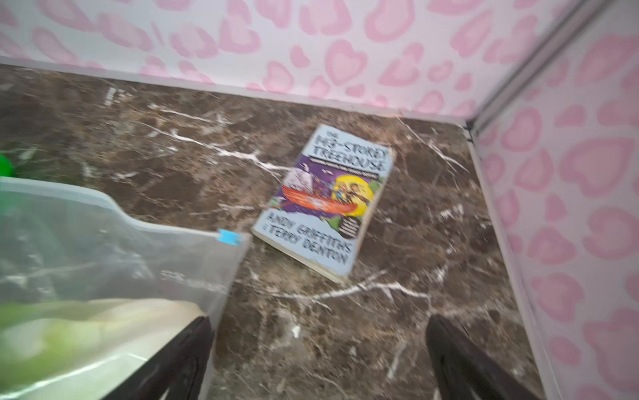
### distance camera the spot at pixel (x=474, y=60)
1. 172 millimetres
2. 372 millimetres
2

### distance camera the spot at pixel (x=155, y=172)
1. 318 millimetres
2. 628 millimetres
1

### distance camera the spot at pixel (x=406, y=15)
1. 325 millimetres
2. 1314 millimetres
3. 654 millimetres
1

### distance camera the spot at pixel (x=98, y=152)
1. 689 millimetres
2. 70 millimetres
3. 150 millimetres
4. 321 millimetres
4

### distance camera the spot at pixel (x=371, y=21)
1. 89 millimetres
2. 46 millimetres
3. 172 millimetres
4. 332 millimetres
4

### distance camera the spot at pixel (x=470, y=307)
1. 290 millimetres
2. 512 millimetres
1

